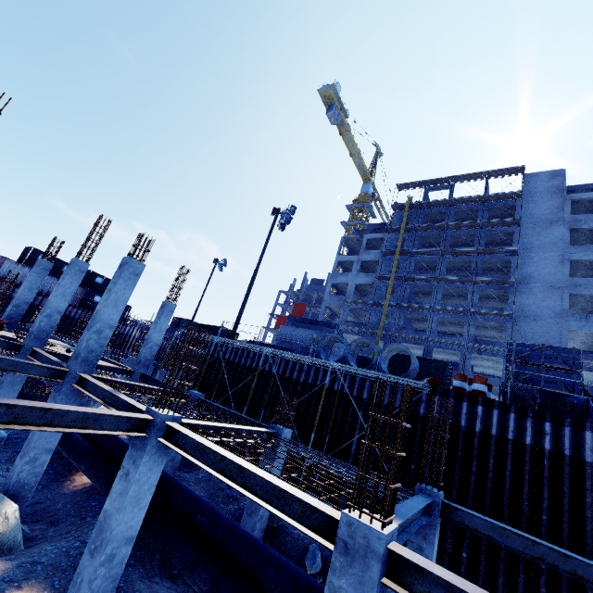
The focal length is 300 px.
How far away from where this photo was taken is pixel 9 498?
27.4 ft

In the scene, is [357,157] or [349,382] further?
[357,157]

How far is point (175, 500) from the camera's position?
27.0ft

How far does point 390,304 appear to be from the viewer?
39250 millimetres

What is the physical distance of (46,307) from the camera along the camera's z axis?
12.9 meters

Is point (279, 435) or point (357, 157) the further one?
point (357, 157)

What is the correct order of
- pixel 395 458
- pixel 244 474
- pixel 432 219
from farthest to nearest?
pixel 432 219
pixel 244 474
pixel 395 458

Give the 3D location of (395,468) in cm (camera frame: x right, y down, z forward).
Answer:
(135, 235, 405)

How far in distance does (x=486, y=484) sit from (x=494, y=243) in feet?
126

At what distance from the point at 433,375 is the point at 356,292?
21917mm

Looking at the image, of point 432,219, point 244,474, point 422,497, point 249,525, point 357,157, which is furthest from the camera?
point 357,157

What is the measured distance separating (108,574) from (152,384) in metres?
10.3

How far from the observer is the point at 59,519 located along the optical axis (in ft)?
32.3

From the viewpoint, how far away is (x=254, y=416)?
1642 cm

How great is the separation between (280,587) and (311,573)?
4057mm

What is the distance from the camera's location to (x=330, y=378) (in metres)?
14.9

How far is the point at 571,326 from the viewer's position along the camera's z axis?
2975 centimetres

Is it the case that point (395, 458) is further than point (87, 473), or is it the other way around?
point (87, 473)

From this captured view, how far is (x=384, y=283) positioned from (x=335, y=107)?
3428 centimetres

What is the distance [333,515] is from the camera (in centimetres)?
415

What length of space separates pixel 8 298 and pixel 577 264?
6068cm

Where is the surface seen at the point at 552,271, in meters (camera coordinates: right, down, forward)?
(28.06, -2.69, 32.47)

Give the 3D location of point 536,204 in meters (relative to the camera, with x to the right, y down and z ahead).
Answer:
(29.35, -11.25, 36.19)
